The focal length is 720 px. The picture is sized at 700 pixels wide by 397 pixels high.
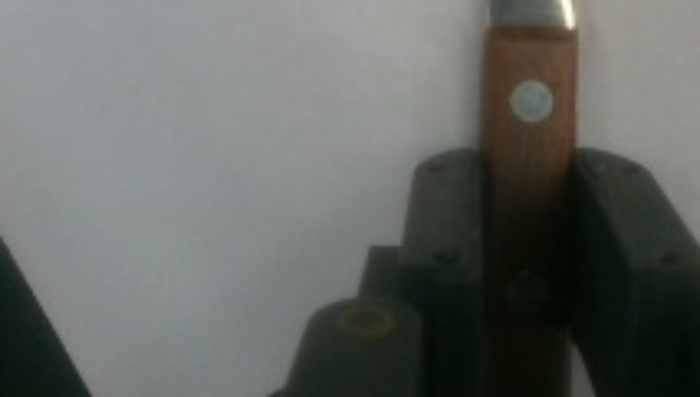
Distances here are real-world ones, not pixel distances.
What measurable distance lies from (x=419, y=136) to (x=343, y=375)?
2.21 inches

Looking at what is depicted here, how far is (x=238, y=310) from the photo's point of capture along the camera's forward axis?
0.119 m

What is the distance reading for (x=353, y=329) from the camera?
67mm

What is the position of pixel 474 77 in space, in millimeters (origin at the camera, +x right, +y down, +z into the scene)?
(19, -19, 107)

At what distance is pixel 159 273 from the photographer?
12.0 centimetres

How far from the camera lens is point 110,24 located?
0.116m

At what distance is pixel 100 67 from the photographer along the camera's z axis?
11.7cm

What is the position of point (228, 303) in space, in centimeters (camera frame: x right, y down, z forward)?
(-1.9, 1.7, 11.9)

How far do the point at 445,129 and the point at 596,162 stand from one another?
0.030 meters

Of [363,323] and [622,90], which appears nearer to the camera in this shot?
[363,323]

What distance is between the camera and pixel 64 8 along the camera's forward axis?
0.117m

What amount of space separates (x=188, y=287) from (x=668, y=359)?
0.077m

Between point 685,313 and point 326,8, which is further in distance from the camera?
point 326,8

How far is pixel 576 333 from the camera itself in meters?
0.084

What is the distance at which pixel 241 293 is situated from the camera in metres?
0.118

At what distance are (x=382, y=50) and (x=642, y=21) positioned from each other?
4.0 cm

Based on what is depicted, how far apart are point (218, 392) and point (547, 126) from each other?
7.1 centimetres

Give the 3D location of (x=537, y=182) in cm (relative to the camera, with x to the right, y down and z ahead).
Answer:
(2.3, -0.2, 8.4)

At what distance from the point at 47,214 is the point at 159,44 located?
0.033m

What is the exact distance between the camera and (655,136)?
4.09 inches

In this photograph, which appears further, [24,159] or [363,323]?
[24,159]
